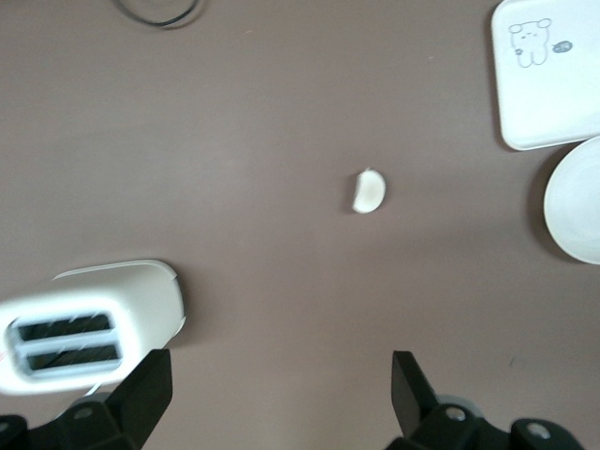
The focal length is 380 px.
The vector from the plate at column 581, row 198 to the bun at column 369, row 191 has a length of 33.5 cm.
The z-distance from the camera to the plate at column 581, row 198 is 57.5 cm.
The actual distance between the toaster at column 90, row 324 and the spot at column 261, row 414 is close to 33.2 cm.
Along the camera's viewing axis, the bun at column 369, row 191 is 56.4 cm out.
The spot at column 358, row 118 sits 58.1 cm from the camera.
